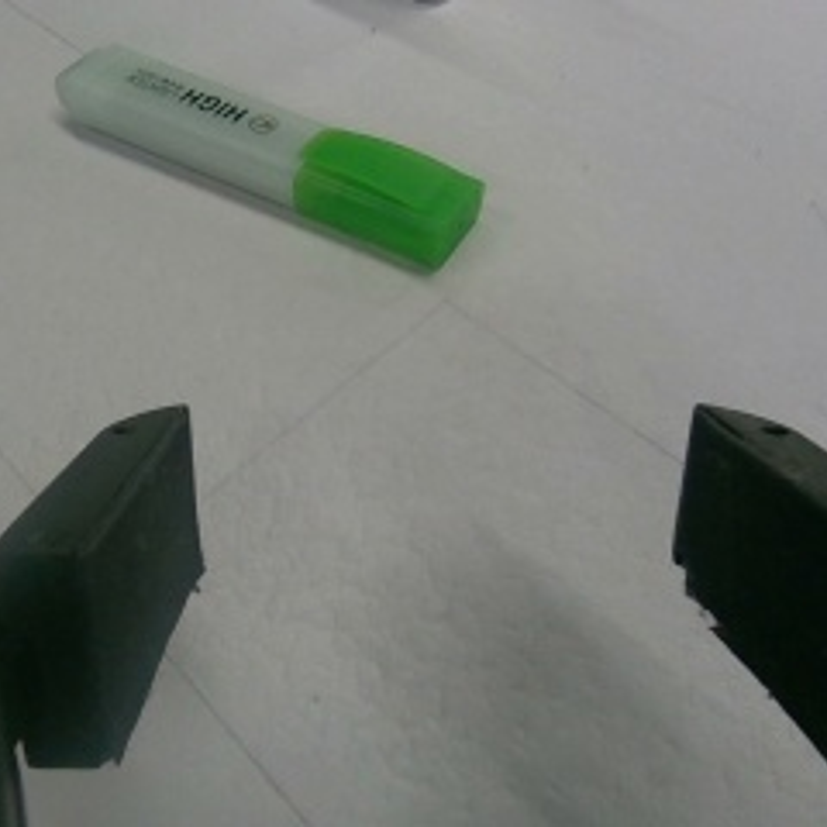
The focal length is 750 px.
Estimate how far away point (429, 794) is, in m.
0.117
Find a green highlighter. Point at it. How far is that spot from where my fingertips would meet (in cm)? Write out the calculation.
Where the fingertips would meet: at (430, 456), depth ~ 11.2 cm
Green highlighter: at (370, 187), depth ~ 17.2 cm
Ahead = object depth - fingertip depth = 17.2 - 11.2 = 6.0 cm
Right of the fingertips ~ -0.9 cm
Down from the fingertips ~ -5.8 cm
Total distance = sqrt(ahead**2 + right**2 + down**2) = sqrt(6.0**2 + (-0.9)**2 + (-5.8)**2) = 8.4 cm
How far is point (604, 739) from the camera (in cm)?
12.1
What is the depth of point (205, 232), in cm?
18.6
